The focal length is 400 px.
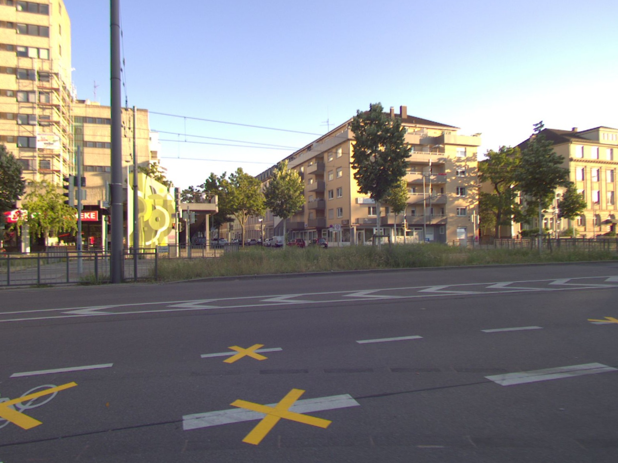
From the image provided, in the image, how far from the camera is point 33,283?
37.4 ft

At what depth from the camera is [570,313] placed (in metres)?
7.17

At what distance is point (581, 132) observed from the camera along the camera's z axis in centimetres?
7391

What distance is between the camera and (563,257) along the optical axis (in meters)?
18.0

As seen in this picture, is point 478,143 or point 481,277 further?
point 478,143

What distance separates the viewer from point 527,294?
9.23 m

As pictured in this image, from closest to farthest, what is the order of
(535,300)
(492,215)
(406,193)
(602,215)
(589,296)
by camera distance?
(535,300) → (589,296) → (406,193) → (492,215) → (602,215)

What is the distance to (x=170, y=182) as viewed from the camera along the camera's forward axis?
166 feet

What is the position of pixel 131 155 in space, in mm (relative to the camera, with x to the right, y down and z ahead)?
(-26971, -11230, 59042)

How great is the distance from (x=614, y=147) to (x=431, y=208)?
38.0m

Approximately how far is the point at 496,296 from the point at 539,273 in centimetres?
537

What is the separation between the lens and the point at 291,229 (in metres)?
73.8

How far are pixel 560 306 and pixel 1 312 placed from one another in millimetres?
10519

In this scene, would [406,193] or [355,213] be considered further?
[355,213]

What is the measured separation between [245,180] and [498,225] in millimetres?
36260

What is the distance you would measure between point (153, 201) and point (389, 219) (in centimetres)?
2964

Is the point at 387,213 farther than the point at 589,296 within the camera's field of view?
Yes

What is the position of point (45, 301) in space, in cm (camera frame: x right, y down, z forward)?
(-575, 149, 833)

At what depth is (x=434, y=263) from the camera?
15.2 metres

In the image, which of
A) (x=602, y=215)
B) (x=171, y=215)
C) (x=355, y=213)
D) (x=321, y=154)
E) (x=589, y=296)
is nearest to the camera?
(x=589, y=296)

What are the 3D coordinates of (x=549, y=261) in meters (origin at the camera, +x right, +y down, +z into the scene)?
(9.84, 1.19, 17.21)

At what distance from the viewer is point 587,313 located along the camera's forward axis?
23.4ft

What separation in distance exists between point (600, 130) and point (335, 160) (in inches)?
1913
